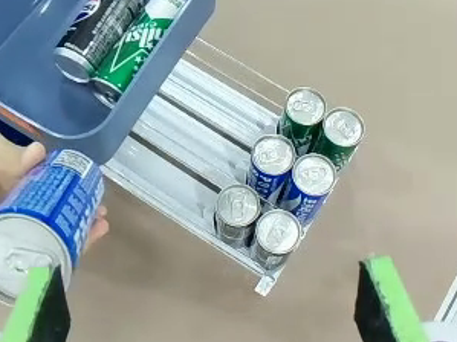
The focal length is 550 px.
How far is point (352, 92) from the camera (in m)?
0.831
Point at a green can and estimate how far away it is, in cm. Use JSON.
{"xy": [121, 66], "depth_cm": 54.7}
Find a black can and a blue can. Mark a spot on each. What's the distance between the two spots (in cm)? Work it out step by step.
Black can: at (113, 5), depth ≈ 56.8 cm
Blue can: at (274, 153), depth ≈ 63.2 cm
Difference across the image ≈ 23.9 cm
Depth difference = 63.2 - 56.8 = 6.4 cm
Straight-line distance = √(difference across the image² + depth difference²) = √(23.9² + 6.4²) = 24.7 cm
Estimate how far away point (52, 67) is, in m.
0.584
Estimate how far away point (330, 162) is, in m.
0.625
